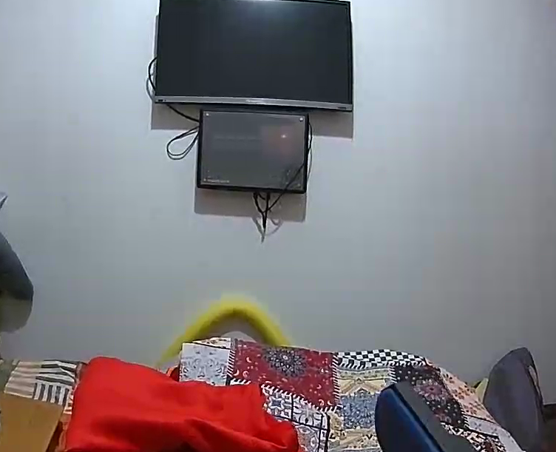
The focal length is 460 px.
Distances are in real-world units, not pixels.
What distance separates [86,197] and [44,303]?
47.6 cm

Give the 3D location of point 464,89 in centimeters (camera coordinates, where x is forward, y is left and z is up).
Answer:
(169.2, -78.0, 55.3)

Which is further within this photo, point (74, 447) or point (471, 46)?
point (471, 46)

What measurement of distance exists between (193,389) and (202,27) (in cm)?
140.1

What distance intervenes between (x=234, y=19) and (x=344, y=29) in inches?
16.06

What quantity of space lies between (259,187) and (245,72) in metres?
0.420

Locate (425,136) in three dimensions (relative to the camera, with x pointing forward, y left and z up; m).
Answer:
(1.692, -0.585, 0.350)

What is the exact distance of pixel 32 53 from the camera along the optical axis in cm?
156.9

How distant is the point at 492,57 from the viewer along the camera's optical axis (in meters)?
1.692

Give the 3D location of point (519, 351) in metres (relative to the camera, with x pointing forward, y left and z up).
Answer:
(1.671, -1.043, -0.492)

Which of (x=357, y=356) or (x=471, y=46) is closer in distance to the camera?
(x=357, y=356)

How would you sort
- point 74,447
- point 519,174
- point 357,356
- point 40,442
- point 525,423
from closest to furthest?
1. point 74,447
2. point 40,442
3. point 357,356
4. point 525,423
5. point 519,174

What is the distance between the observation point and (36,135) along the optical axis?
159.4 centimetres

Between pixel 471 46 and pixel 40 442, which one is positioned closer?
pixel 40 442

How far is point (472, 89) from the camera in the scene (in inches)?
66.69

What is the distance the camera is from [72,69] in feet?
5.208

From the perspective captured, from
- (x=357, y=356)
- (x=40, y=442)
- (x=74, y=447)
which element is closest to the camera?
(x=74, y=447)

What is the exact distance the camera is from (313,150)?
166.9cm

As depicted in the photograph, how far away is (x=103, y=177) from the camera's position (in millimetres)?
1628

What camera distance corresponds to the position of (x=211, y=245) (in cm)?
167.2

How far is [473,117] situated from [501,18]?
20.09 inches

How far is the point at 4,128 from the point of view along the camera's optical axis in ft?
5.186

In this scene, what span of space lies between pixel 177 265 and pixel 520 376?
4.812 feet
